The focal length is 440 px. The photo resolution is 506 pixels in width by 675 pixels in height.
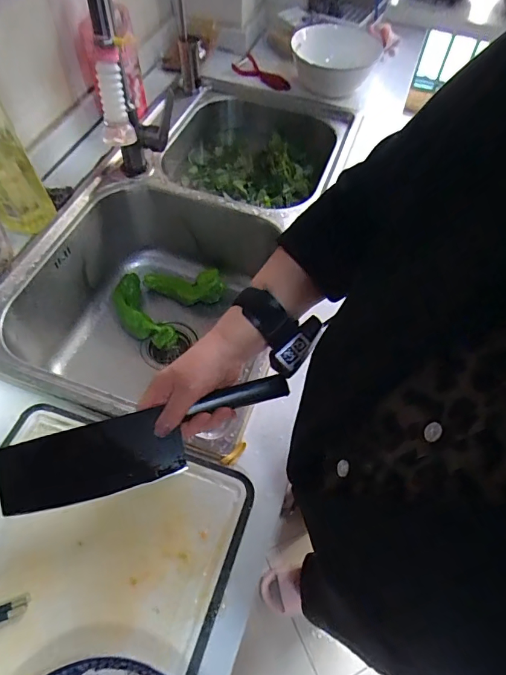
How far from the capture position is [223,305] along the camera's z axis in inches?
36.05

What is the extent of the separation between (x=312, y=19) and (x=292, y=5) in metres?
0.063

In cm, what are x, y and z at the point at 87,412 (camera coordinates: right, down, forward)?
(-20.9, 9.5, 55.7)

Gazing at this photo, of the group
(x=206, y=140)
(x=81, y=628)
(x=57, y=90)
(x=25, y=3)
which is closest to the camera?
(x=81, y=628)

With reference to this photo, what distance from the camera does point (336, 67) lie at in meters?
0.984

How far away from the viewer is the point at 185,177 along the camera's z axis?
953 millimetres

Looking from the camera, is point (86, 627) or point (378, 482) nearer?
point (378, 482)

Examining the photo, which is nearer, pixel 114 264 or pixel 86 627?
pixel 86 627

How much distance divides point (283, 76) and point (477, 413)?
40.15 inches

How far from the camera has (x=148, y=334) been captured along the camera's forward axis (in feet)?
2.836

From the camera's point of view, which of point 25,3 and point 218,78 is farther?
point 218,78

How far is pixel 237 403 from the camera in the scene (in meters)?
0.485

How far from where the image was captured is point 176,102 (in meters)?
0.931

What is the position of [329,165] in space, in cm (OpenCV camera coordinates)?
(15.1, -33.9, 86.9)

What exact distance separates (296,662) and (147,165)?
1.215 metres

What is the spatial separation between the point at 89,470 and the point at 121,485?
1.41 inches

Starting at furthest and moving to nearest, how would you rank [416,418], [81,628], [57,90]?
[57,90], [81,628], [416,418]

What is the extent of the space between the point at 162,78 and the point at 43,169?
415 mm

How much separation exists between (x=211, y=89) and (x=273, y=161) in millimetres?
244

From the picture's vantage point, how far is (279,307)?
1.551 feet

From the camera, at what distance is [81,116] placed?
86.5cm

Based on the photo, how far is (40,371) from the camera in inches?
23.22

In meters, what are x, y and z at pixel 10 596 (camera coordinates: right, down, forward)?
(-0.238, 0.254, 0.432)
